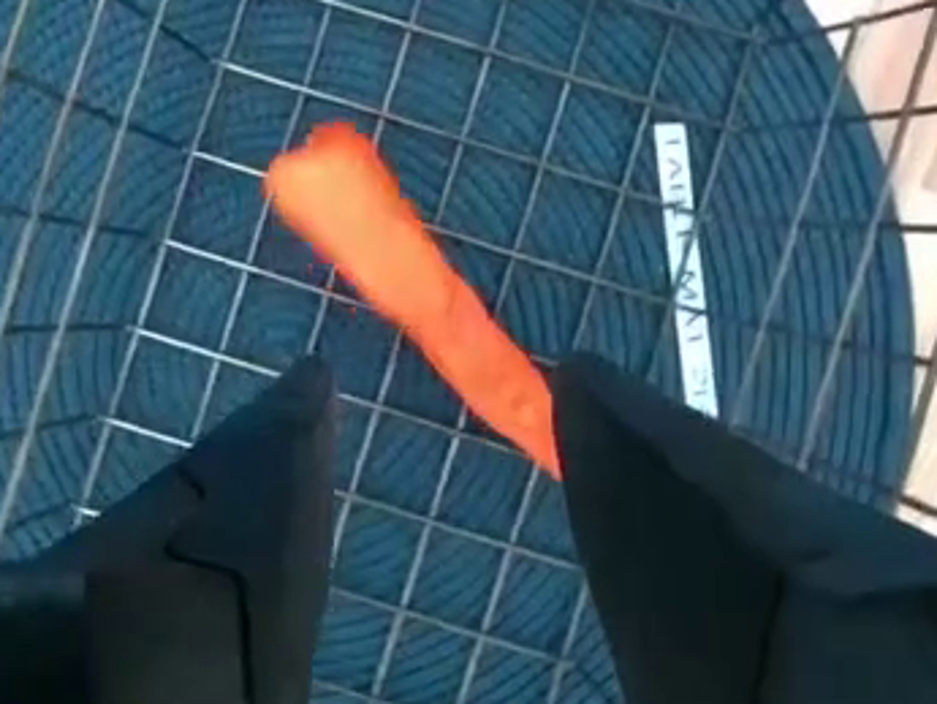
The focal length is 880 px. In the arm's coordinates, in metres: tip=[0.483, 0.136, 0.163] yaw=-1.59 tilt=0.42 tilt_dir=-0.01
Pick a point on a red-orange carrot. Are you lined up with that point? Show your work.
Red-orange carrot: at (411, 289)
Spot straight below the gripper: (404, 341)
Gap right in the image: about 0.001 m
Gap up in the image: about 0.015 m
Image right, in the arm's axes = (cos(yaw), sin(yaw)) = (cos(-1.59), sin(-1.59)) = (-0.019, -1.000)
Image up, in the arm's axes = (-sin(yaw), cos(yaw)) = (1.000, -0.019)
Move = gap right * image right + gap up * image up = 0.001 * (-0.019, -1.000) + 0.015 * (1.000, -0.019) = (0.015, -0.001) m
Target = tip + move = (0.483, 0.136) + (0.015, -0.001) = (0.498, 0.135) m
Length of the move = sqrt(0.015^2 + (-0.001)^2) = 0.015 m
Lined up (within 0.02 m)? 0.015 < 0.02, so yes
